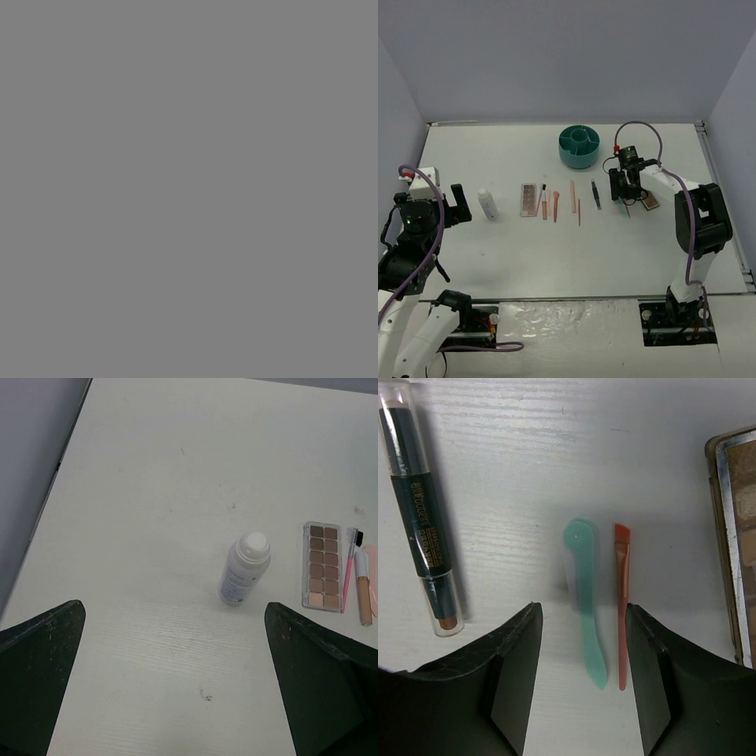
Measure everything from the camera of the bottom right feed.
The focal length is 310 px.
The arm's lateral step to align the jaws with the dark tube at (420,508) is 7.4cm left.
The dark tube at (420,508) lies ahead of the gripper tips, along the gripper axis, by 2.9cm.
The gap between the jaw tips and the green stick at (587,602) is about 2.2cm.
